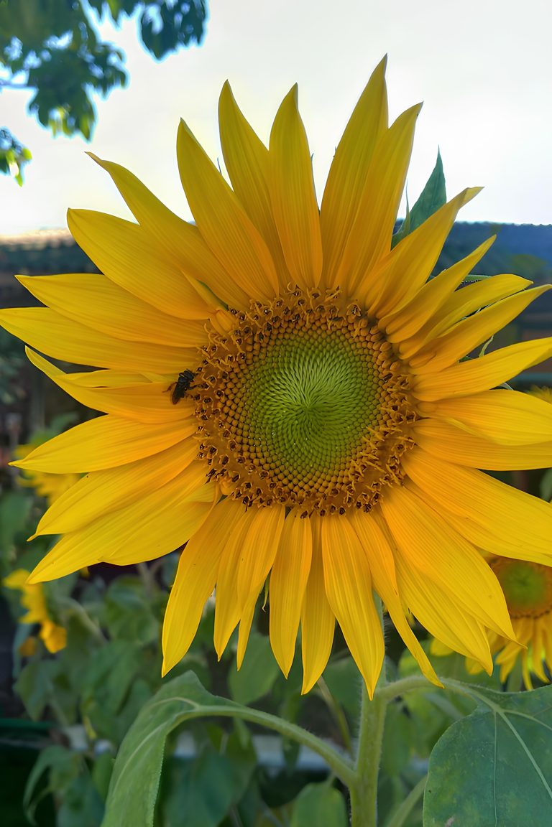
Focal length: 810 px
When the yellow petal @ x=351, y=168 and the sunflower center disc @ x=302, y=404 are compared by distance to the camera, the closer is the yellow petal.
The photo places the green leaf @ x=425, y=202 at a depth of 28.9cm.
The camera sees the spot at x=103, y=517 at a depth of 33.0cm.
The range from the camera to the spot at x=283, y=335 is 33.8cm.
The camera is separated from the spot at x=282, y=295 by 32.9cm.
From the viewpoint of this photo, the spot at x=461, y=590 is 30.1cm away.
